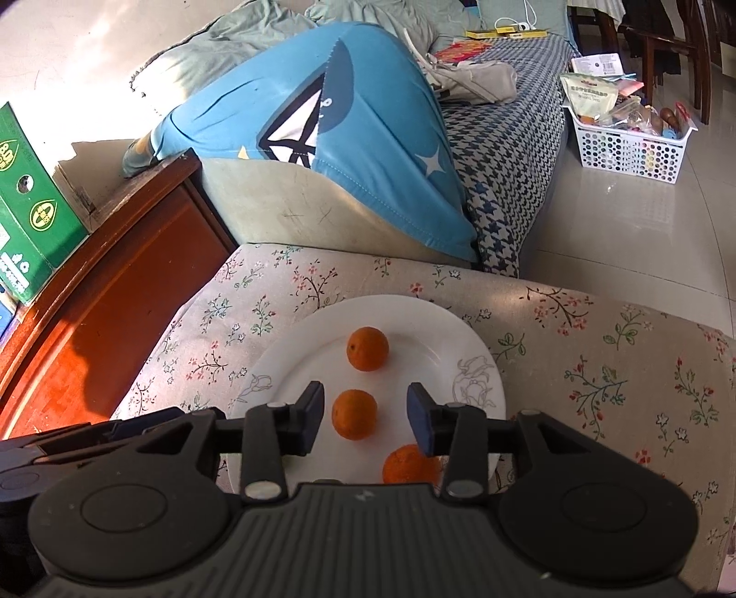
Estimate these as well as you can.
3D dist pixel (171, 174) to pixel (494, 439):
42.6 cm
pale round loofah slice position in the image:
no pale round loofah slice in view
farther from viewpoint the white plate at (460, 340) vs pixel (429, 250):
pixel (429, 250)
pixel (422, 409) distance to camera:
10.4 cm
